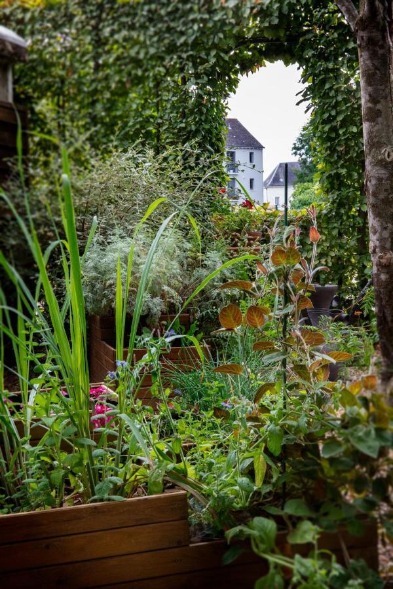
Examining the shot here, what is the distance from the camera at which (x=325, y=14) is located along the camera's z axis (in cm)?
266

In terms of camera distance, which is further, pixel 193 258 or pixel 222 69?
pixel 193 258

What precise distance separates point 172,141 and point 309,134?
0.93 m

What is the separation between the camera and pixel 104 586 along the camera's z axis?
997 millimetres

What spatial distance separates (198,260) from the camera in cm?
346

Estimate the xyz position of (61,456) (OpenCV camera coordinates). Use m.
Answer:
(-0.33, 0.39, 1.22)

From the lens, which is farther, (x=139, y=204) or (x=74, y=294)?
(x=139, y=204)

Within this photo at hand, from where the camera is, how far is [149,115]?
256 cm

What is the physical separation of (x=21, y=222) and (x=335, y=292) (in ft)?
7.78

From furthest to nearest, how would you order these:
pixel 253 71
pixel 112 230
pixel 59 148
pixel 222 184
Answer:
1. pixel 222 184
2. pixel 112 230
3. pixel 253 71
4. pixel 59 148

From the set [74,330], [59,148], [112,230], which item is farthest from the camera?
[112,230]

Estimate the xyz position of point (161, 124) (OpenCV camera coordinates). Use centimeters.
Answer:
(-22, -110, 324)

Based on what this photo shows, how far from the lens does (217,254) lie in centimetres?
316

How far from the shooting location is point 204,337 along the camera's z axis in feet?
10.00

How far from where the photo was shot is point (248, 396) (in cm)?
194

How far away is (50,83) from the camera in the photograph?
0.92 metres

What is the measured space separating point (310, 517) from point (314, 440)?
0.19 m

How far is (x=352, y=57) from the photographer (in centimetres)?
286

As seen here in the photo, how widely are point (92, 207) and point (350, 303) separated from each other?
5.73 ft

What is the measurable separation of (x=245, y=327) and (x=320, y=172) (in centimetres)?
247

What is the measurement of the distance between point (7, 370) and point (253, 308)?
48.4 inches

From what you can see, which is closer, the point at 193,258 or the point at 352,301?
the point at 352,301

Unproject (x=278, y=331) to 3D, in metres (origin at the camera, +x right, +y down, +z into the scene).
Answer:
(0.19, 0.09, 1.18)
